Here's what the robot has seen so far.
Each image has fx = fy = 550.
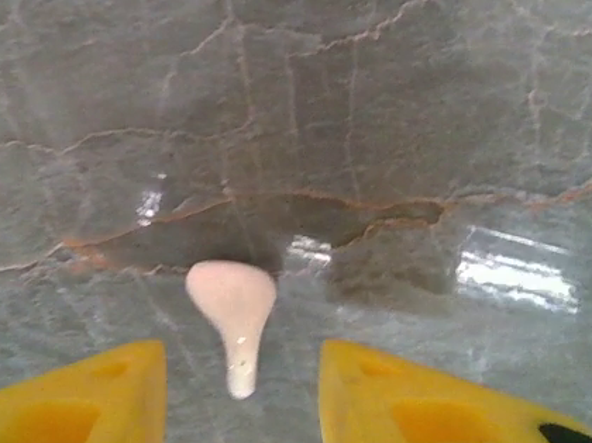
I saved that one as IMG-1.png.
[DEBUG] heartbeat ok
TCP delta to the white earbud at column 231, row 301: left: 2 mm, up: 6 mm, forward: 9 mm
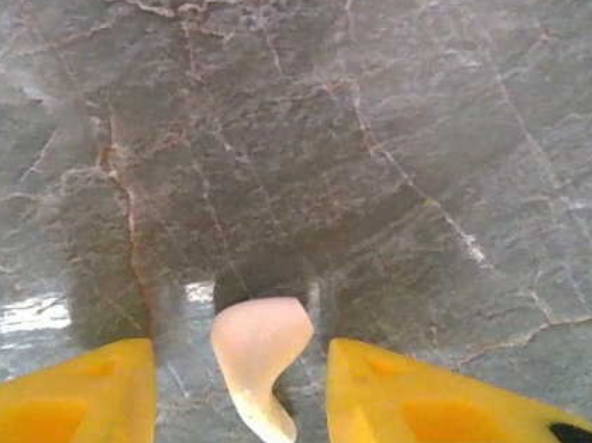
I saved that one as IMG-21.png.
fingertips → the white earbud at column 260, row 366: 3 mm
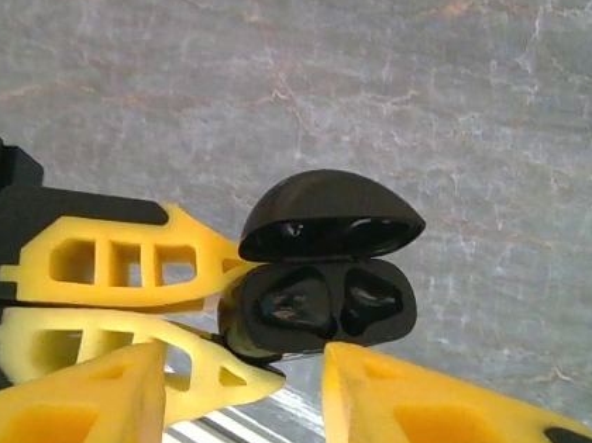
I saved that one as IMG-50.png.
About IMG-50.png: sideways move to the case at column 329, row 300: right: 20 mm
